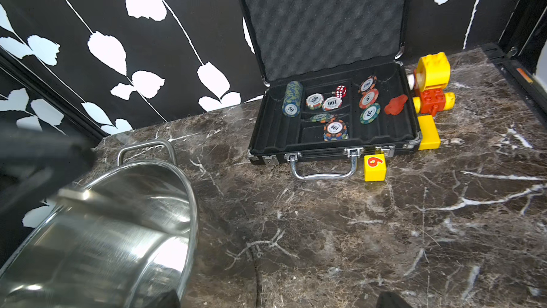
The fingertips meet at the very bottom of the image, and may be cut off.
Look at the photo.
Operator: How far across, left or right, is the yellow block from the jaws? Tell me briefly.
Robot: 14.1 centimetres right.
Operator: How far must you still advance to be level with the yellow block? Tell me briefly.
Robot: 21.0 centimetres or so.
